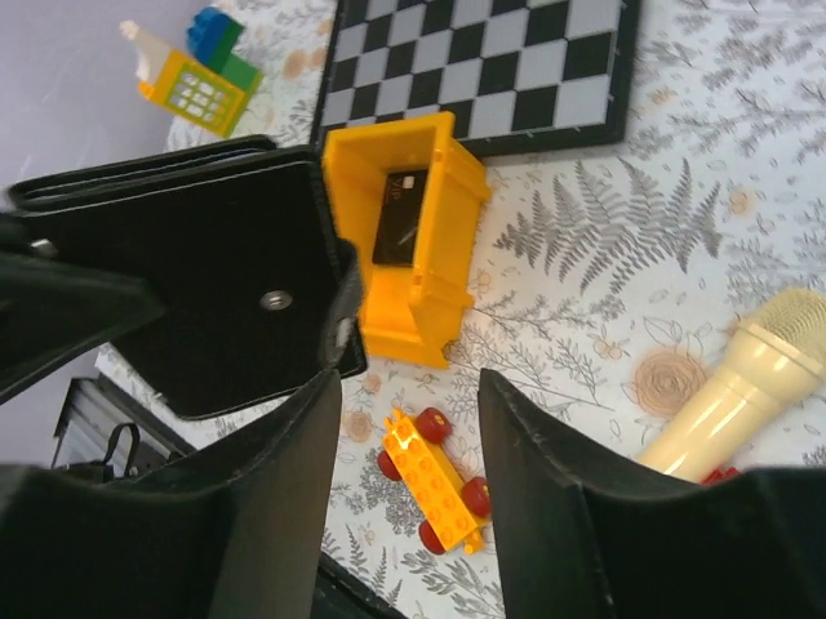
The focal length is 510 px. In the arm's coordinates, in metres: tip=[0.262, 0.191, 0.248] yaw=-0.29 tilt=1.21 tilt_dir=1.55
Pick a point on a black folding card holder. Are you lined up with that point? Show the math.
Black folding card holder: at (222, 225)
Where the gripper would land if lowered vertically: (610, 419)
Gap right in the image ≈ -0.032 m
Gap up in the image ≈ 0.042 m
Image right, in the arm's axes = (cos(yaw), sin(yaw)) = (cos(-0.29), sin(-0.29)) = (0.958, -0.286)
Image up, in the arm's axes = (-sin(yaw), cos(yaw)) = (0.286, 0.958)
Move = gap right × image right + gap up × image up = -0.032 × (0.958, -0.286) + 0.042 × (0.286, 0.958) = (-0.019, 0.049) m
New position = tip + move = (0.262, 0.191) + (-0.019, 0.049) = (0.243, 0.240) m
Distance to move = √((-0.019)² + 0.049²) = 0.053 m
Lined up (within 0.02 m)? 0.053 ≥ 0.02, so no
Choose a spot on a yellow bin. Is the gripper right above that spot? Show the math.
Yellow bin: at (417, 302)
Where the gripper would land if lowered vertically: (610, 419)
Gap right in the image ≈ -0.098 m
Gap up in the image ≈ 0.076 m
Image right, in the arm's axes = (cos(yaw), sin(yaw)) = (cos(-0.29), sin(-0.29)) = (0.958, -0.286)
Image up, in the arm's axes = (-sin(yaw), cos(yaw)) = (0.286, 0.958)
Move = gap right × image right + gap up × image up = -0.098 × (0.958, -0.286) + 0.076 × (0.286, 0.958) = (-0.072, 0.101) m
New position = tip + move = (0.262, 0.191) + (-0.072, 0.101) = (0.190, 0.292) m
Distance to move = √((-0.072)² + 0.101²) = 0.124 m
Lined up (within 0.02 m)? 0.124 ≥ 0.02, so no
